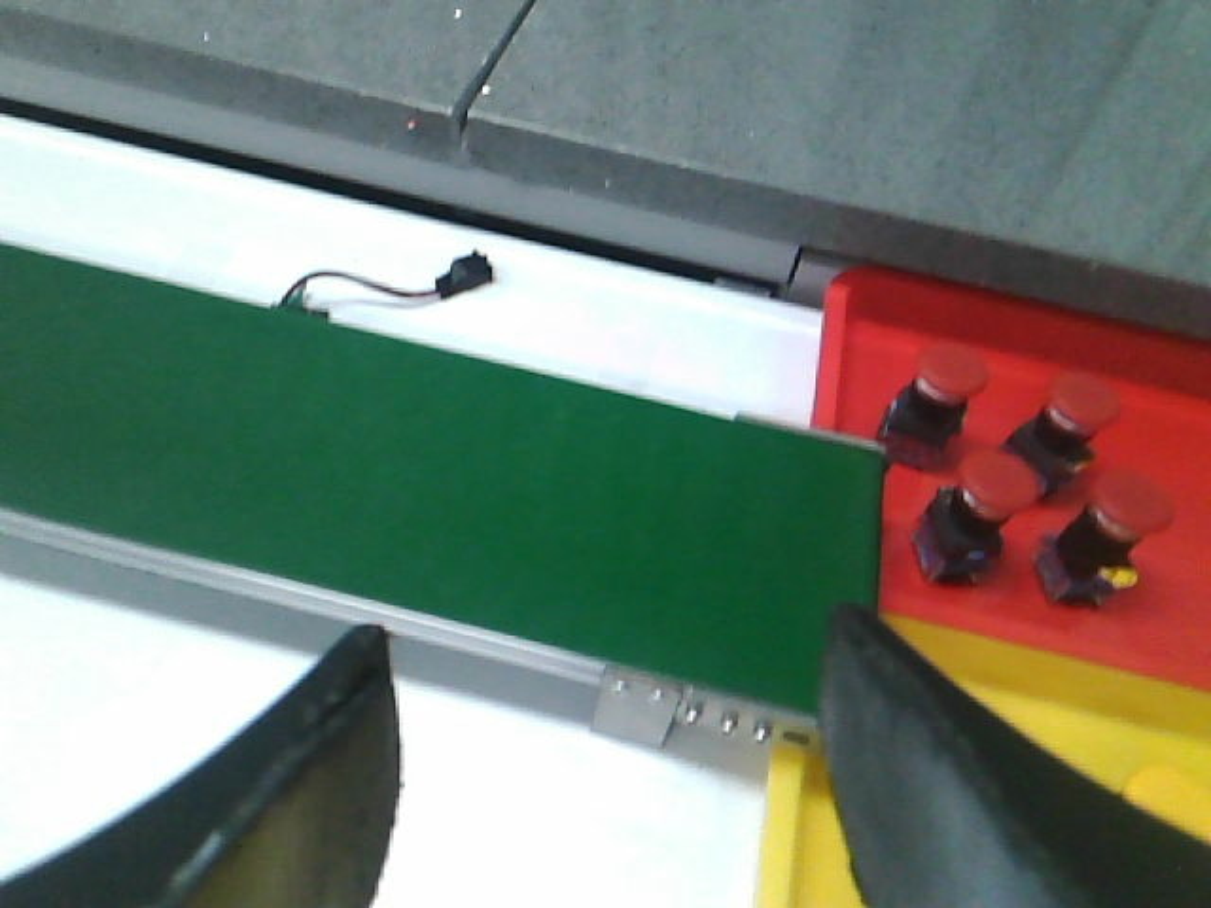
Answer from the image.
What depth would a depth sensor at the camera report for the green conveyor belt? approx. 42.1cm
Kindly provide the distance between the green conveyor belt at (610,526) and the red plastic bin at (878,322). approx. 28.6cm
